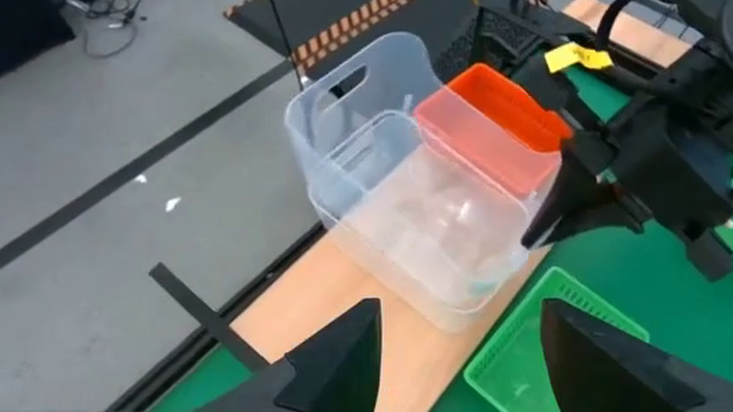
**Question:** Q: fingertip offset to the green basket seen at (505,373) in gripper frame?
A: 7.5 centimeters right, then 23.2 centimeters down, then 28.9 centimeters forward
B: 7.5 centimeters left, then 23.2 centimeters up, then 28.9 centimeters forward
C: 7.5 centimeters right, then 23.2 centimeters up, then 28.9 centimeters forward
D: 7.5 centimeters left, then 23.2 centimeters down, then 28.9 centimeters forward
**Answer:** A

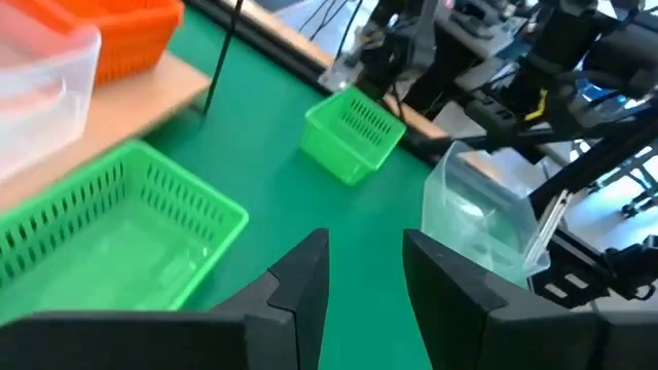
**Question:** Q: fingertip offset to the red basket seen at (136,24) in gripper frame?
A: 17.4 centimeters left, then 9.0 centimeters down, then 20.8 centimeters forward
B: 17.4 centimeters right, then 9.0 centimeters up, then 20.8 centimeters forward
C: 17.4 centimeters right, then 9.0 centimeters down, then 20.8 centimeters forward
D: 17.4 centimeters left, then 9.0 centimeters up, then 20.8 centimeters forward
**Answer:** D

